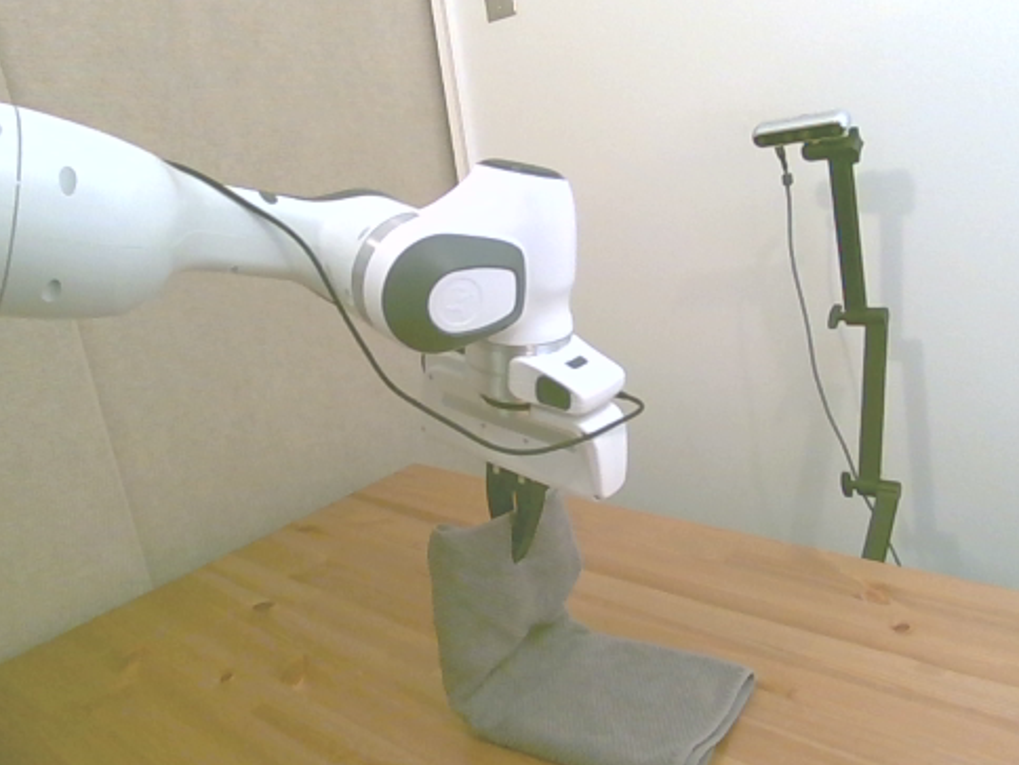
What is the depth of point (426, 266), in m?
0.550
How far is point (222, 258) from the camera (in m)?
0.583
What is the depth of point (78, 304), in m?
0.444
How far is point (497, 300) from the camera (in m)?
0.583
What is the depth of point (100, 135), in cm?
44.1
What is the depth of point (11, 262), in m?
0.413
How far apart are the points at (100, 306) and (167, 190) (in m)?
0.074
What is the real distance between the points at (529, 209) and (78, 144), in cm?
28.4
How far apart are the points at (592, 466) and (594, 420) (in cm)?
4.2
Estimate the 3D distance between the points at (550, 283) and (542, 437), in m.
0.130
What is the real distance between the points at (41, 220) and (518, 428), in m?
0.379
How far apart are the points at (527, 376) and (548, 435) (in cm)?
6.0
